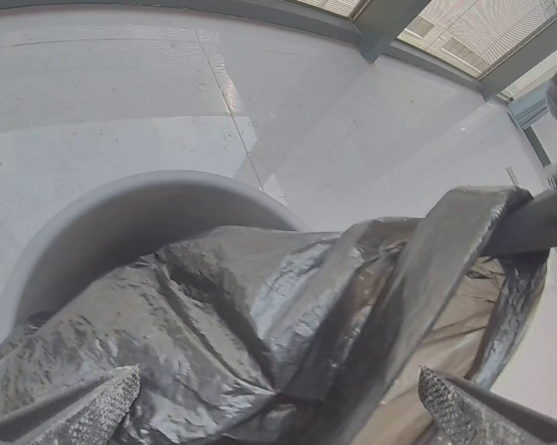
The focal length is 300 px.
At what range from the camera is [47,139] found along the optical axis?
37.4 cm

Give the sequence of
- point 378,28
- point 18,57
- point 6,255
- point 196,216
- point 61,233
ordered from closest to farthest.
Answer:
point 61,233, point 196,216, point 6,255, point 18,57, point 378,28

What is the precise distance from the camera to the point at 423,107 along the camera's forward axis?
1.068 m

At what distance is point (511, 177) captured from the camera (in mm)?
1372

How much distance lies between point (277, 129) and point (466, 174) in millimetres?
841

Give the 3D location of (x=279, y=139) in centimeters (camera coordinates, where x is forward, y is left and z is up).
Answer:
(60.2, -0.3, 17.2)

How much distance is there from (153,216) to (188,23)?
2.143 feet

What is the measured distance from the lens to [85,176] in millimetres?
386

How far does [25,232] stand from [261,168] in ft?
1.308

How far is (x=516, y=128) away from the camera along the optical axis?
2076 mm

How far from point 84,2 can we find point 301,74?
1.825 feet

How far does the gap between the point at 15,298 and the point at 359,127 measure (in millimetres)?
794

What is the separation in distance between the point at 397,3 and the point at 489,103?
154.7 centimetres

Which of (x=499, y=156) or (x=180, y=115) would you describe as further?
(x=499, y=156)

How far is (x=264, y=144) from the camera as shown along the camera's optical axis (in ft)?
1.893

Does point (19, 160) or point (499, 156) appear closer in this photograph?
point (19, 160)

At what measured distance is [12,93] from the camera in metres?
0.365

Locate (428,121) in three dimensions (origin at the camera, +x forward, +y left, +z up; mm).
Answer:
(1035, -575, 387)

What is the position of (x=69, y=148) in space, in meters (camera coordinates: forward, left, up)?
(0.387, 0.319, 0.115)

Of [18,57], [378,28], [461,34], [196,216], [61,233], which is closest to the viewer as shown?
[61,233]

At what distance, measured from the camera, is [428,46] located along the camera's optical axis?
49.59 inches

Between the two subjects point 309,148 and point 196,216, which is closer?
point 196,216

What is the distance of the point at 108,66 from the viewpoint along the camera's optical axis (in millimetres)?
473
